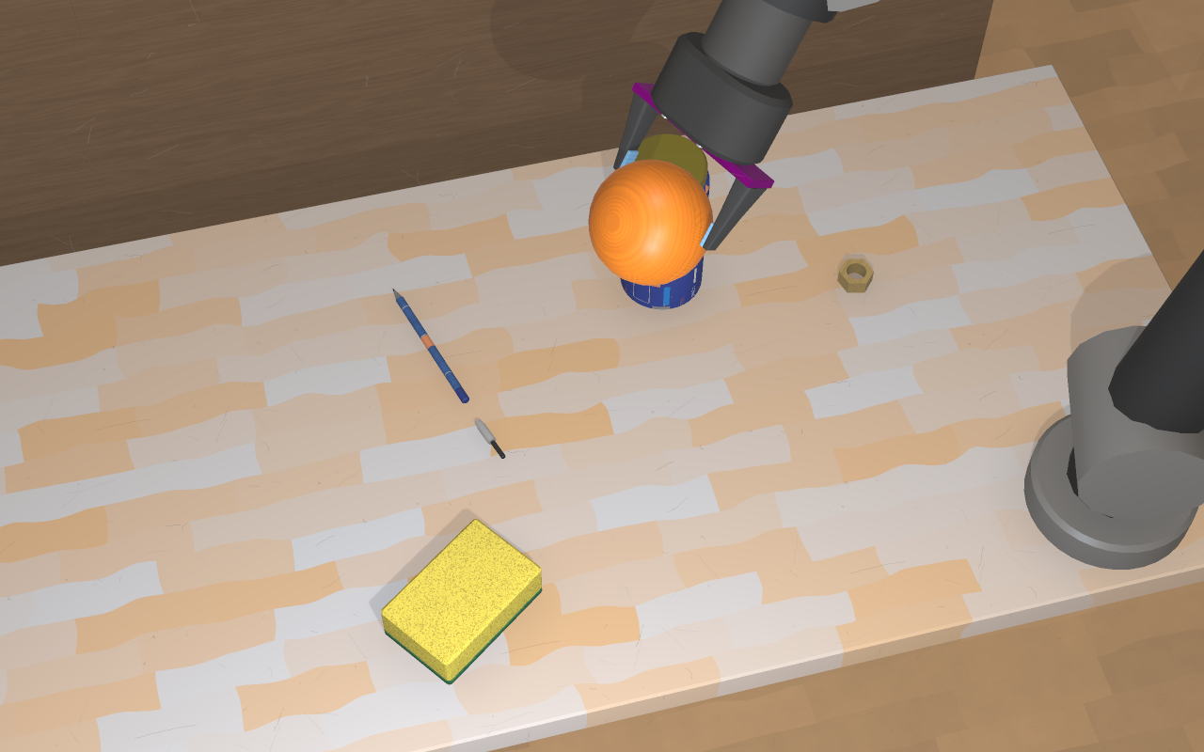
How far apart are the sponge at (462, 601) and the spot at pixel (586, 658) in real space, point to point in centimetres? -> approx. 10 cm
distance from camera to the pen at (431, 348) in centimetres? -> approx. 156 cm
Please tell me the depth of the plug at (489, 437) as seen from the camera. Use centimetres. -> approx. 151 cm
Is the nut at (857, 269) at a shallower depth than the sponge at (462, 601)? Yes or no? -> no
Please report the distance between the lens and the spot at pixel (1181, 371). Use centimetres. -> approx. 129 cm
